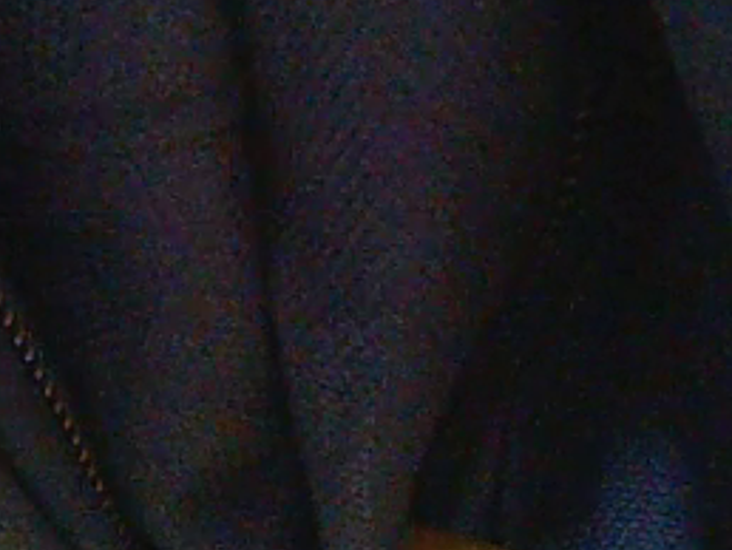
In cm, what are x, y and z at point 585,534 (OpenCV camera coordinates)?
(1.8, 2.1, 10.0)

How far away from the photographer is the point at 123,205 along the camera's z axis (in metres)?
0.074

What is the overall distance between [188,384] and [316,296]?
11 millimetres

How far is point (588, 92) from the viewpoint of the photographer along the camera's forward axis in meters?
0.086

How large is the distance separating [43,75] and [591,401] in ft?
0.171

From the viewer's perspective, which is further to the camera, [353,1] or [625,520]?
[625,520]

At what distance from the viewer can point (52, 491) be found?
77 millimetres

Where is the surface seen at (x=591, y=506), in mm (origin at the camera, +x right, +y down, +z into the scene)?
(18, 19, 99)

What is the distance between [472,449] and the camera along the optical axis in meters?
0.095

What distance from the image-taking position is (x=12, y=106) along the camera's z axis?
7.1 centimetres

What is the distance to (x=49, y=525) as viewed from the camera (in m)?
0.078

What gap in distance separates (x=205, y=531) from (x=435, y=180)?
30mm

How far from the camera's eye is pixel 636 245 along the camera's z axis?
0.304ft

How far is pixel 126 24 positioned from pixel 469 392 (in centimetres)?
4.1

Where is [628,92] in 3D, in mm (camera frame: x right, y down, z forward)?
(19, -14, 88)

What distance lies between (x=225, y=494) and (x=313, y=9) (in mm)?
35

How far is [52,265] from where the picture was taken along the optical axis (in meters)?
0.076

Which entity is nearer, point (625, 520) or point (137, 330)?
point (137, 330)

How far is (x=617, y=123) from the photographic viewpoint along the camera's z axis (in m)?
0.089

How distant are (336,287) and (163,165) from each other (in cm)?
1.5
